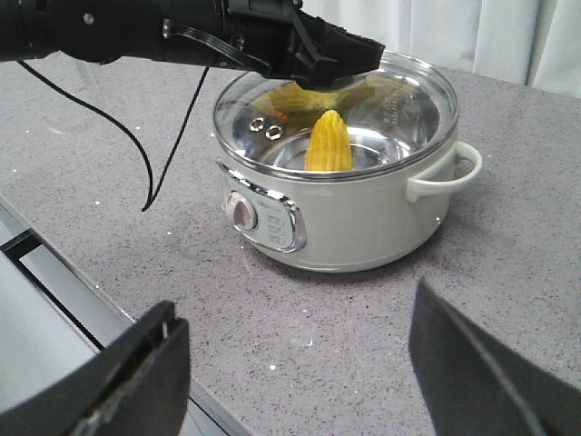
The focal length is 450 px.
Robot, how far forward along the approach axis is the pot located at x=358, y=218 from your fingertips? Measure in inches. 10.1
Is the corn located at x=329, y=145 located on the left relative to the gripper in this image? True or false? false
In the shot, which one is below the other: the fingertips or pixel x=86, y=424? pixel x=86, y=424
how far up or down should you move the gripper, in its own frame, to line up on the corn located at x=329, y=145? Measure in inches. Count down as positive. 1.3
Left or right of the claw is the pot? right
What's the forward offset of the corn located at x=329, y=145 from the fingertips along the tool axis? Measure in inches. 14.1
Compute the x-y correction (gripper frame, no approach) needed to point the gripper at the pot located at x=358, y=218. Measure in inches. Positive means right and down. (2.2, 2.8)
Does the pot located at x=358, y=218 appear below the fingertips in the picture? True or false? false
